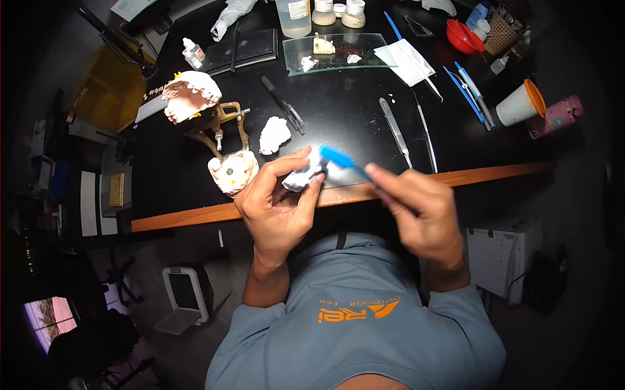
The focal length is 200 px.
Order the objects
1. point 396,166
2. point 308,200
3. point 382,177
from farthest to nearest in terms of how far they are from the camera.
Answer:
point 396,166 → point 308,200 → point 382,177

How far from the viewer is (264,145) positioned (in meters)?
0.259

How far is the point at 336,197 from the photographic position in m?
0.270

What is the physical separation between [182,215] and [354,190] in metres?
0.274

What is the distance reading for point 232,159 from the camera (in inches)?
10.71

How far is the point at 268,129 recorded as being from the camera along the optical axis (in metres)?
0.262

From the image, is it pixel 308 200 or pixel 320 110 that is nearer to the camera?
pixel 308 200

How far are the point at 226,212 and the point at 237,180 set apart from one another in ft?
0.167

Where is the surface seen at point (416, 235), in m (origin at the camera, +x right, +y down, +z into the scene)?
(0.116, 0.037, 0.198)

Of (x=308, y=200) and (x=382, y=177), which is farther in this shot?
(x=308, y=200)

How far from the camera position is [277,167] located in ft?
0.655

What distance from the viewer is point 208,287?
783 millimetres

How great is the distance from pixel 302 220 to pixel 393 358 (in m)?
0.199

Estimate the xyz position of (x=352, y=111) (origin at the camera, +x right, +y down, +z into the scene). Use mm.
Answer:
(61, -138, 278)

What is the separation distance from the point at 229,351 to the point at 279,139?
31.7 cm

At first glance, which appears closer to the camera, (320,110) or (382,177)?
(382,177)

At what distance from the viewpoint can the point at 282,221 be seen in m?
0.217

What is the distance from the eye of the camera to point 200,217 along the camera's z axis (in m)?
0.277

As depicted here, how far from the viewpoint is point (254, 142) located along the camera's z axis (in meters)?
0.282

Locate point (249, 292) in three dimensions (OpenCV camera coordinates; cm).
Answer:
(-11.5, 16.7, 32.8)

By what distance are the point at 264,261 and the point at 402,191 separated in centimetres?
18.9

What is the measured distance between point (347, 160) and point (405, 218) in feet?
0.302

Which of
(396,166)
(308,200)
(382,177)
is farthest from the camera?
(396,166)
